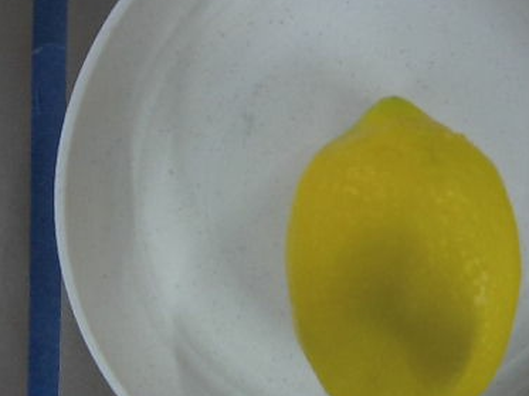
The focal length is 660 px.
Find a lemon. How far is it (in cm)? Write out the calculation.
Position in the image: (403, 264)
Endpoints: (312, 162), (492, 376)
Size in pixels = √((492 − 312)² + (376 − 162)²) = 280 px
Actual size ≈ 6.9 cm
Depth = focal length × actual size ÷ size in pixels = 660 × 6.9 ÷ 280 = 16.3 cm
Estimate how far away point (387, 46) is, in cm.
20.3
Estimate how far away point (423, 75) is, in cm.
20.5
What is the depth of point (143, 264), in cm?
20.3
